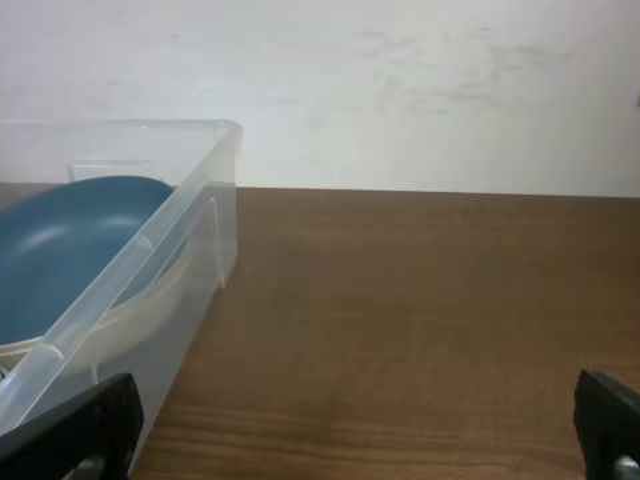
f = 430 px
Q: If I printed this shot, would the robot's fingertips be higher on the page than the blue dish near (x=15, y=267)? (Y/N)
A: N
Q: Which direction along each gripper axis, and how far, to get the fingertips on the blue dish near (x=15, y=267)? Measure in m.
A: 0.292 metres to the left, 0.107 metres down, 0.256 metres forward
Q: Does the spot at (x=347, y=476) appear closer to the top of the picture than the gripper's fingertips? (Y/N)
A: N
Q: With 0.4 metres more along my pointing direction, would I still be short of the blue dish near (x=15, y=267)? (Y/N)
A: N
